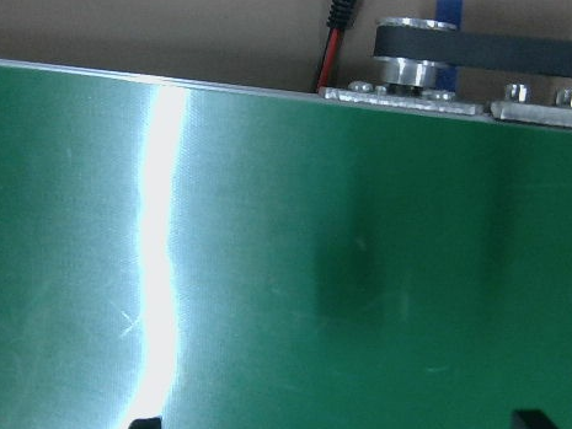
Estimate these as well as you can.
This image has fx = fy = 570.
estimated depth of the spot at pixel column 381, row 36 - 19.4 cm
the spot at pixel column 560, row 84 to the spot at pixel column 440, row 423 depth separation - 3.2 cm
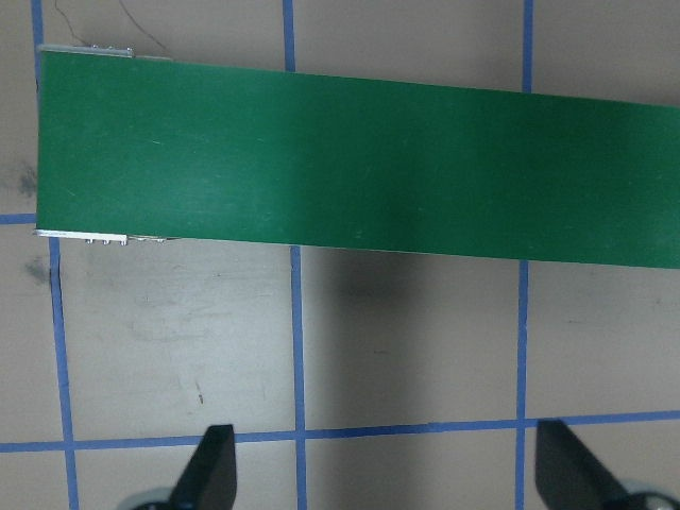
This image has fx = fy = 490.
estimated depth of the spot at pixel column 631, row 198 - 45.9 cm
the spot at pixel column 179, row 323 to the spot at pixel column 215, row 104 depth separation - 8.3 cm
